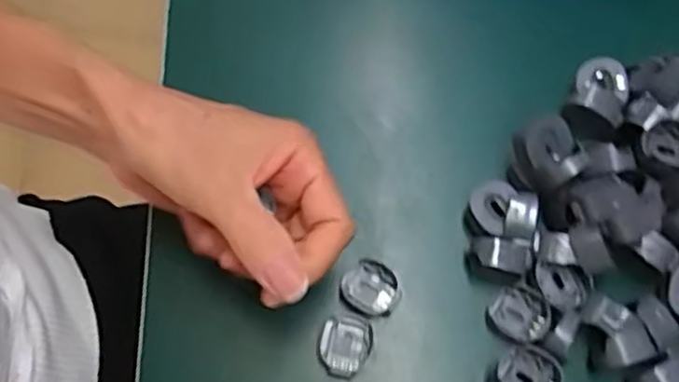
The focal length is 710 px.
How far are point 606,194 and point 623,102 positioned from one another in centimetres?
6.3

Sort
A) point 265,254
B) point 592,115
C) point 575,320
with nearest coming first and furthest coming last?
point 265,254
point 575,320
point 592,115

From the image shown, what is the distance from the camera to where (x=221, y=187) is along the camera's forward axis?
285 mm

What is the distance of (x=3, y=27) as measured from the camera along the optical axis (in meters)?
0.332

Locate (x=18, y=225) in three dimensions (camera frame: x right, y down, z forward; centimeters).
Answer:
(-19.7, 2.1, 43.6)

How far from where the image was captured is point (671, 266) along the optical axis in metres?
0.343

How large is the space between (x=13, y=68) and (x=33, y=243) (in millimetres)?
139

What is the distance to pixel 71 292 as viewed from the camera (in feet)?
1.399

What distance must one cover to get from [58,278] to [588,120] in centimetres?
31.5

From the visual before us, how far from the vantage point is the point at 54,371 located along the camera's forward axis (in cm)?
38.9

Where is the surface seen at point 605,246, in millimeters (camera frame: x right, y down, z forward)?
(125, 26, 335)

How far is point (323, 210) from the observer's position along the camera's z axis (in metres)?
0.301

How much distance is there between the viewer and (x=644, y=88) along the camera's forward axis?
36.1cm

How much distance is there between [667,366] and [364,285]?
14.4cm

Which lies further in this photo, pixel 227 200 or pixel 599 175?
pixel 599 175

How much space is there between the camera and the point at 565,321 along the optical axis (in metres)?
0.327

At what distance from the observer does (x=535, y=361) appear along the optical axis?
12.85 inches

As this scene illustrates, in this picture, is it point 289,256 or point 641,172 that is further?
point 641,172

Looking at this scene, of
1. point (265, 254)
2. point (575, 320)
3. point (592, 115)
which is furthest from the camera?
point (592, 115)

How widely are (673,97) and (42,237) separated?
371 millimetres

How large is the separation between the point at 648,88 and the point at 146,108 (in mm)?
246

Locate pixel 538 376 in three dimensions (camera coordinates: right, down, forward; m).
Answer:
(0.091, 0.085, 0.325)

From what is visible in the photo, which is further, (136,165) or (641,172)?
(641,172)
